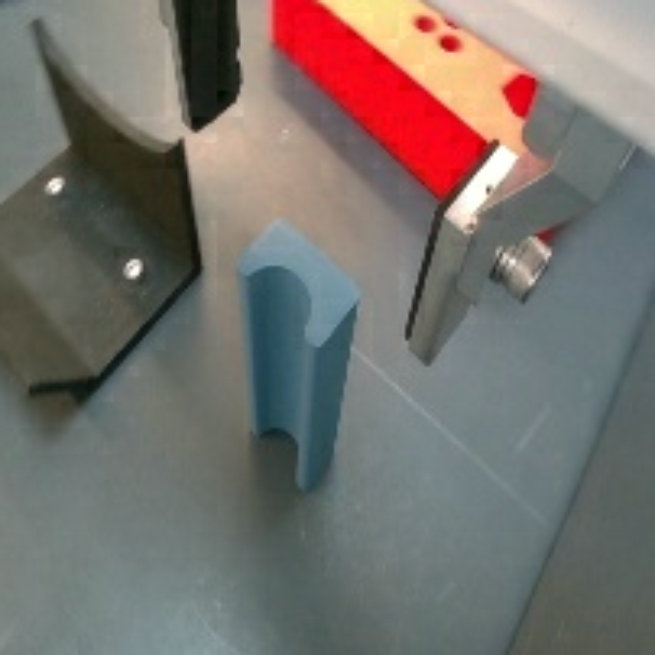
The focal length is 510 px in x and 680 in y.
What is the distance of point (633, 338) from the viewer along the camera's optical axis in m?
0.295

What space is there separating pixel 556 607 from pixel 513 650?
0.021m

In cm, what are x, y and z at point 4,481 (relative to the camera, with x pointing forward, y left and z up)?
(23.3, 15.5, -5.6)

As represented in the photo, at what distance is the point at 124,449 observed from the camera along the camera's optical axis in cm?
24.4

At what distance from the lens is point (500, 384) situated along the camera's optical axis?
0.276 meters

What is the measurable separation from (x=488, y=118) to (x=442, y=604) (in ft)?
0.634

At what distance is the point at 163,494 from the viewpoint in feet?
0.778

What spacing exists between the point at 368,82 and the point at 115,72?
0.624 feet

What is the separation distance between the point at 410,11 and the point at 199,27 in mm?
245

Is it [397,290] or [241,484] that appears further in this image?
[397,290]

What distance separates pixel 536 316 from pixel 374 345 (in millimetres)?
95

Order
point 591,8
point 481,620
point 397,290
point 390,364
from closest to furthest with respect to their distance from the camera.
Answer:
point 591,8 → point 481,620 → point 390,364 → point 397,290

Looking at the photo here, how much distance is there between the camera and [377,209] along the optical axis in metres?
0.322

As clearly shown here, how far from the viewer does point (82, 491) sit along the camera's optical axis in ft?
0.768

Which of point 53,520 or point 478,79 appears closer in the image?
point 53,520

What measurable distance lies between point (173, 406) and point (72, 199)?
0.126 m

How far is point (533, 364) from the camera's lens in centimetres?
28.3

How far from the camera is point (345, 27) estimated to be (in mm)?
323

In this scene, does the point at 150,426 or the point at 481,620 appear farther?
the point at 150,426

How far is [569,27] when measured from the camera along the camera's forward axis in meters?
0.068

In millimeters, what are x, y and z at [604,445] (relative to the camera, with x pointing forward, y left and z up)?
(254, -132, -42)

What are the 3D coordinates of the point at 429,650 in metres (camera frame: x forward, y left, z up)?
(0.220, -0.042, -0.102)

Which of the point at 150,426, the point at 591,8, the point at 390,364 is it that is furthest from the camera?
the point at 390,364
